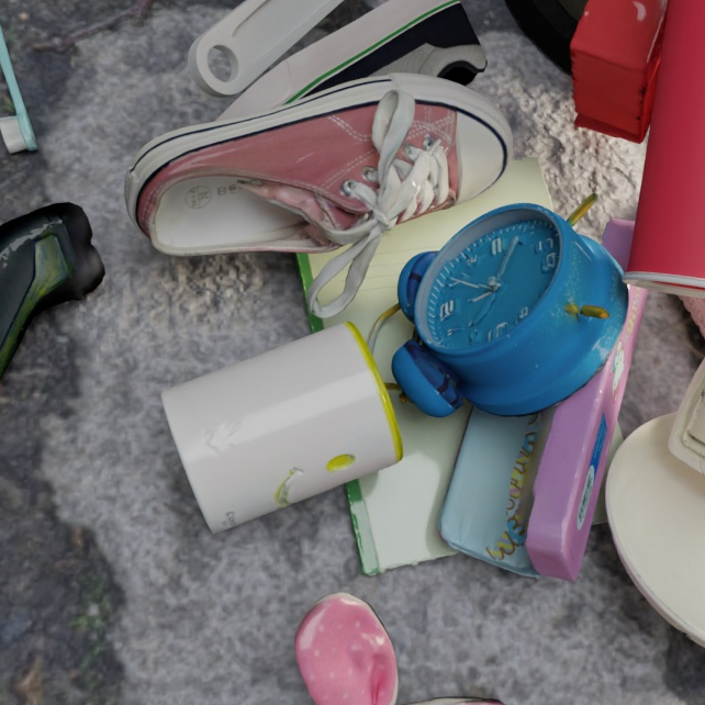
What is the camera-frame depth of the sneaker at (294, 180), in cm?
57.1
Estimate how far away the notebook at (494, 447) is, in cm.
63.0
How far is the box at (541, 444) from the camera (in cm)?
59.9
